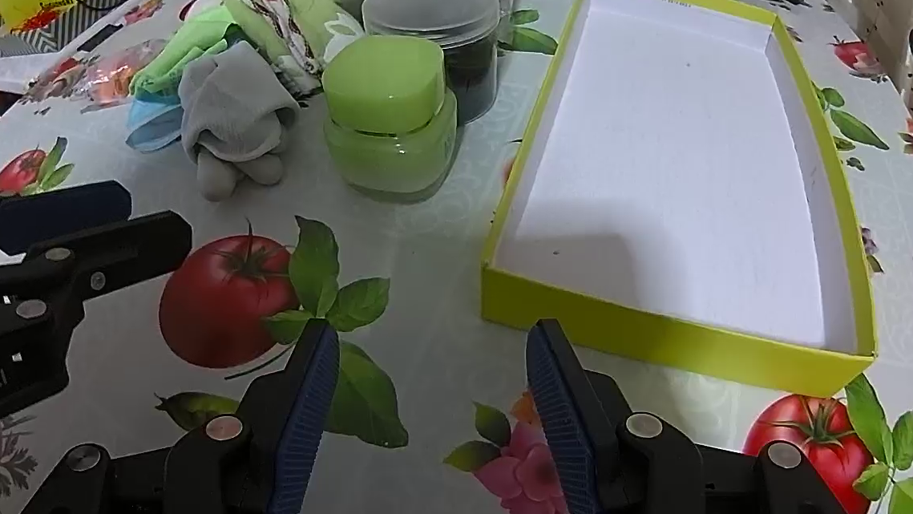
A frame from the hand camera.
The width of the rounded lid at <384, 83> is 49 millimetres.
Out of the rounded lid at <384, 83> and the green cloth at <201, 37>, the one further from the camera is the green cloth.
